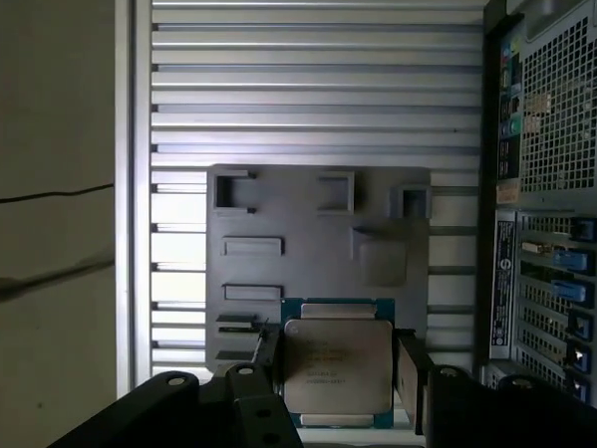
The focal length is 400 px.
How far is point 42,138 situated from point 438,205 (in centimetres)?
129.2

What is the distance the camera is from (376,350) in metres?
0.153

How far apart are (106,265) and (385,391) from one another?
0.741 m

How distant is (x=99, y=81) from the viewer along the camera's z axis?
1.230 meters

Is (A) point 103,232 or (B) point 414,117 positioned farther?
(A) point 103,232

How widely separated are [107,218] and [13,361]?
1.870 feet

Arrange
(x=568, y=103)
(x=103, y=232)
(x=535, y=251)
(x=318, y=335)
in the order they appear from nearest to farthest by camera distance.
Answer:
(x=318, y=335) < (x=568, y=103) < (x=535, y=251) < (x=103, y=232)

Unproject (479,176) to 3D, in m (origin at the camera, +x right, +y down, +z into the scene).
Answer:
(0.172, -0.045, 0.367)

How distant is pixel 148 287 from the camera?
1.311ft

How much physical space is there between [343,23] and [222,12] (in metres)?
0.119

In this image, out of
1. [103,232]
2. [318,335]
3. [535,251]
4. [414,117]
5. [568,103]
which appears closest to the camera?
[318,335]

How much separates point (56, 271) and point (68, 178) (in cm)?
74.0

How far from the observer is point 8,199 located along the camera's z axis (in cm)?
121.2

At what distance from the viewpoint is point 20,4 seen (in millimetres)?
1235

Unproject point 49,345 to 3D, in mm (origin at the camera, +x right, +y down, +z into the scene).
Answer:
(-805, 395, 1278)

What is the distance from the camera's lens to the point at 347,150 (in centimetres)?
38.6

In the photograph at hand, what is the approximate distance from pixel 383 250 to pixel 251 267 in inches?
5.07

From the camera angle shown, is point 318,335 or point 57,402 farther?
point 57,402

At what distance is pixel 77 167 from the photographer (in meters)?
1.239

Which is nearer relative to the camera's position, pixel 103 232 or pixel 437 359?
pixel 437 359

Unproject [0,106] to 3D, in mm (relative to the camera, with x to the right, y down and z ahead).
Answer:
(-931, -369, 1236)

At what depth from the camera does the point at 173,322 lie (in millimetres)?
400

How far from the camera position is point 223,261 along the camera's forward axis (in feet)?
1.268
